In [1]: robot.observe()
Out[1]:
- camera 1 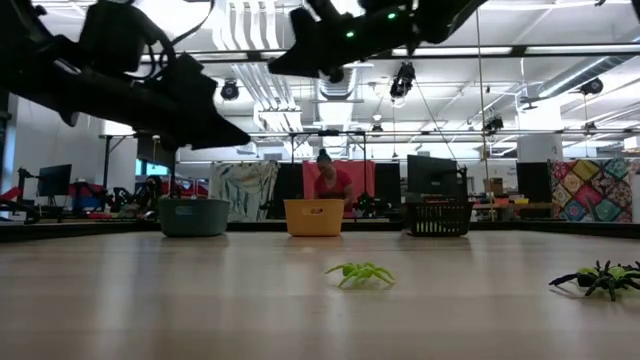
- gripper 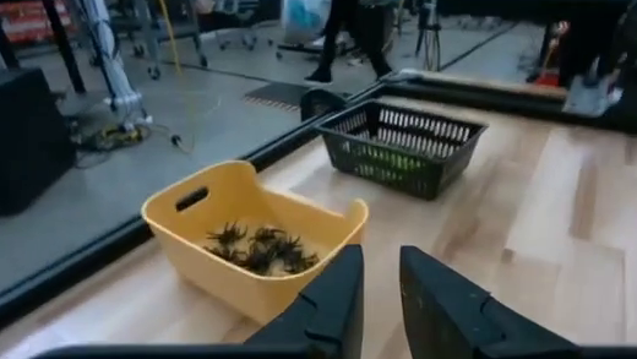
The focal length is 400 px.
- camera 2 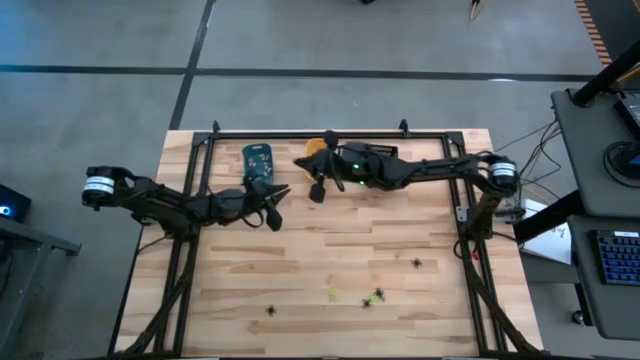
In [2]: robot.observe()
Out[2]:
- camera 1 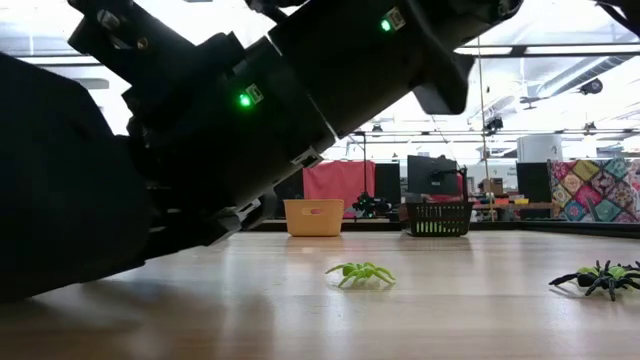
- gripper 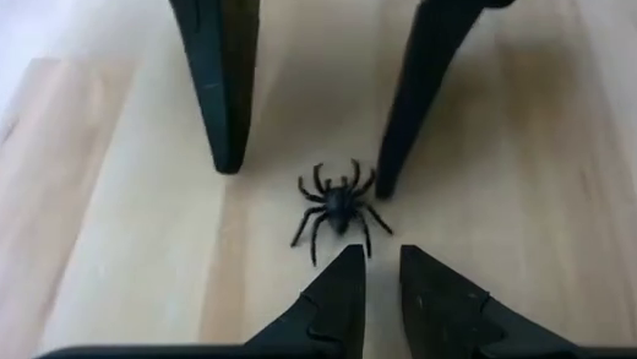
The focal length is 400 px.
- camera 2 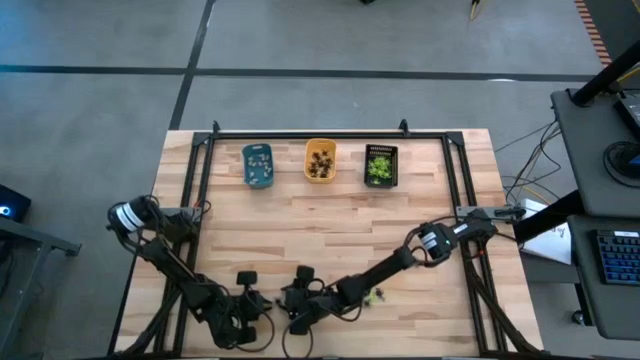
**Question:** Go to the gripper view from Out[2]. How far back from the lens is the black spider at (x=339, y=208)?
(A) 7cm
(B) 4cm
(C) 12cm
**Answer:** (C) 12cm

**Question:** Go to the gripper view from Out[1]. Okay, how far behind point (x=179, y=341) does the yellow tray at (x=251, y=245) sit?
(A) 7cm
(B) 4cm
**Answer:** (A) 7cm

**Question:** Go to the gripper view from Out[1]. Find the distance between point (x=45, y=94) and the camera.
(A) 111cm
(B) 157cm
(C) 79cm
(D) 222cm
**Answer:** (D) 222cm

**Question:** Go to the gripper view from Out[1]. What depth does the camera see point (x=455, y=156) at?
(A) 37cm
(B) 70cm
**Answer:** (A) 37cm

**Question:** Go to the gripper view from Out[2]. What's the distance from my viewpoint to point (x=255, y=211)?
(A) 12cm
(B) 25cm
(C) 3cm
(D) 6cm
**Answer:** (A) 12cm

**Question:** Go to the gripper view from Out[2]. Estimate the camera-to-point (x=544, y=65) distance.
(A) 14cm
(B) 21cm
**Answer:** (A) 14cm

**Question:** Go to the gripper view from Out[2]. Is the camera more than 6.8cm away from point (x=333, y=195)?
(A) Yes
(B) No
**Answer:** (A) Yes

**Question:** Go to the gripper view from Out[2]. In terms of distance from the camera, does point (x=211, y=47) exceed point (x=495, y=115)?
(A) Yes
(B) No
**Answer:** (B) No

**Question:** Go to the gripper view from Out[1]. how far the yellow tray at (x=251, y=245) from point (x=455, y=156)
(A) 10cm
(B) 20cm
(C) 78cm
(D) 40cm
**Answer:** (B) 20cm

